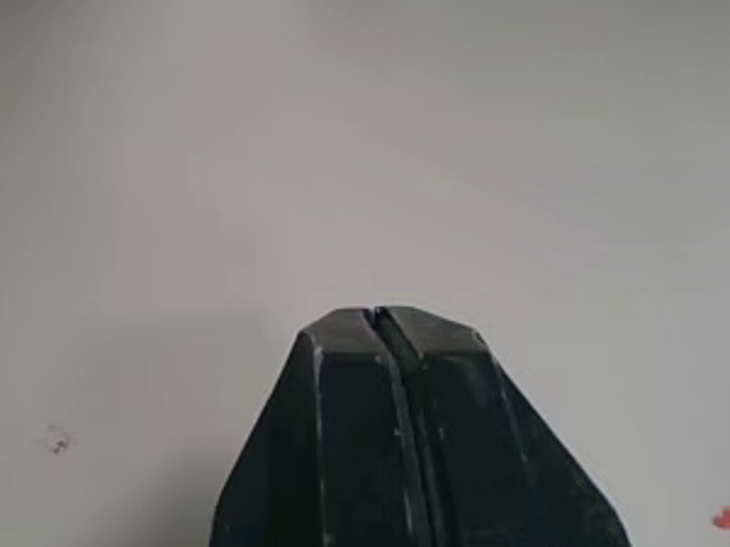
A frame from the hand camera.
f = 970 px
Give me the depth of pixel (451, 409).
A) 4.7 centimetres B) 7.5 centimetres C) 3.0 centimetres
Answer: B) 7.5 centimetres
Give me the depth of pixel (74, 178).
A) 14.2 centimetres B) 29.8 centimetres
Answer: A) 14.2 centimetres
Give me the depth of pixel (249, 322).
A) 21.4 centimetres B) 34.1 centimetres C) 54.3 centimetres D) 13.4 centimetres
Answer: D) 13.4 centimetres
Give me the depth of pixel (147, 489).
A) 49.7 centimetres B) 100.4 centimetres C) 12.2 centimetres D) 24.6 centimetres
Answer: C) 12.2 centimetres
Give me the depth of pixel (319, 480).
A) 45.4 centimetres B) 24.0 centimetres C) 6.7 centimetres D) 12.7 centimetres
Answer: C) 6.7 centimetres
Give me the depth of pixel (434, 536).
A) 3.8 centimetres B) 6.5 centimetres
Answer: B) 6.5 centimetres
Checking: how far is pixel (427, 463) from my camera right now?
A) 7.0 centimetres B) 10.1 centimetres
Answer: A) 7.0 centimetres
